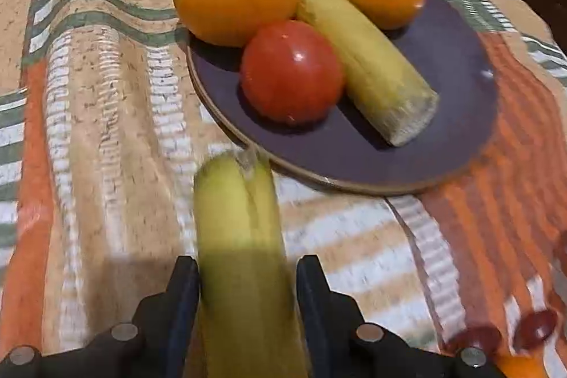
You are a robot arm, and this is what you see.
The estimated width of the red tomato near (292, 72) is 5 cm.
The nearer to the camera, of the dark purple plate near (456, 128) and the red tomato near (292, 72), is the red tomato.
